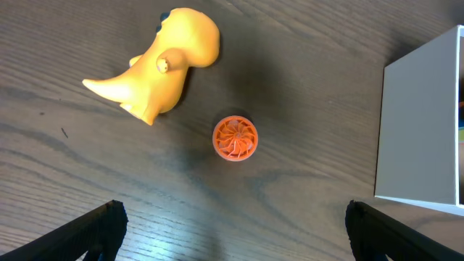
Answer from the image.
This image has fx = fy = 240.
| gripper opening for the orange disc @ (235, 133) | 5.1 cm. |
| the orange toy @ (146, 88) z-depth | 22.5 cm. |
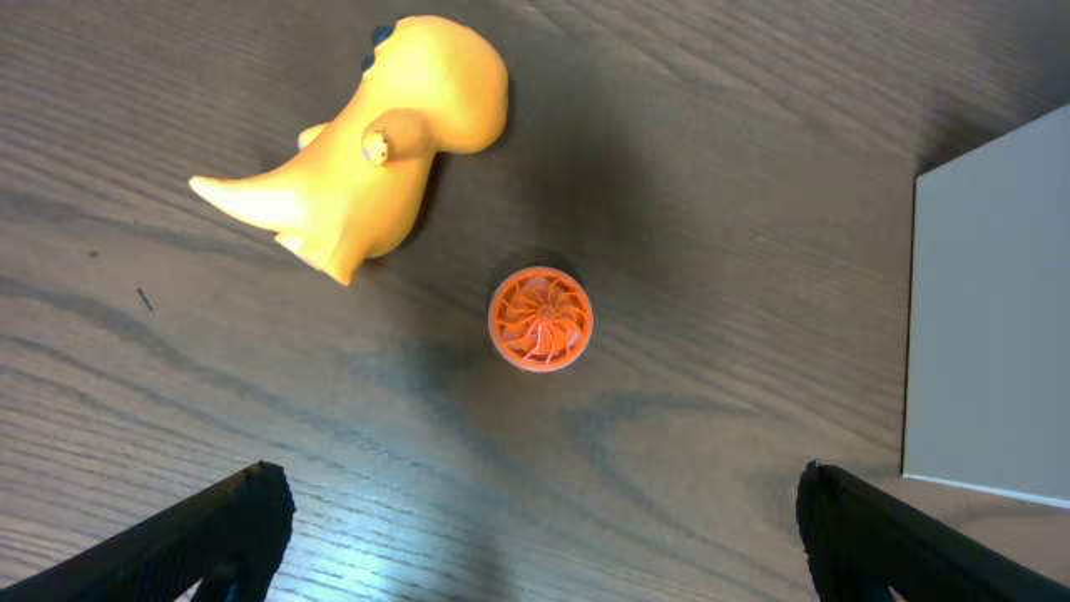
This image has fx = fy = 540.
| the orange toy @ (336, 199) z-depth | 22.4 cm. |
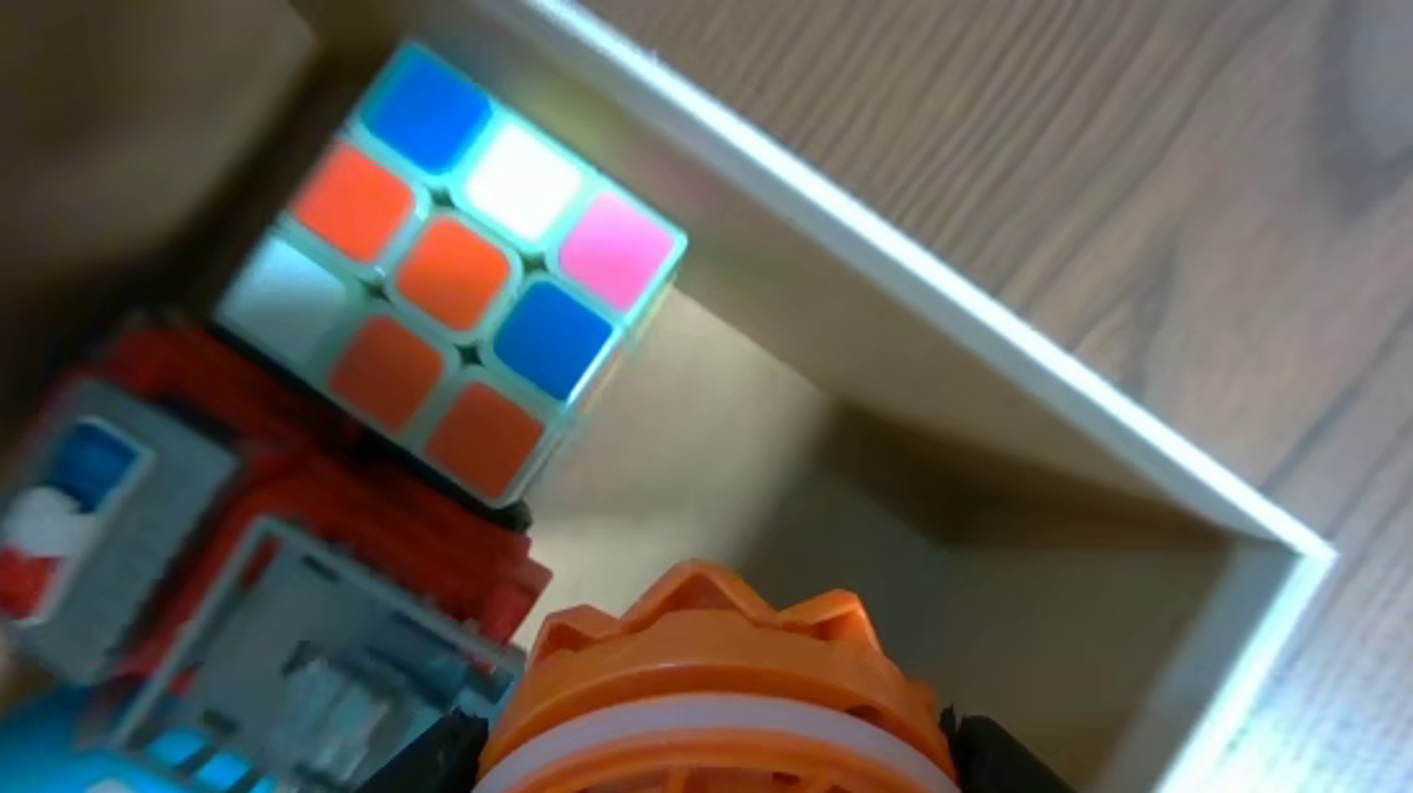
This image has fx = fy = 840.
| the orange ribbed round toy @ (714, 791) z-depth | 7.1 cm. |
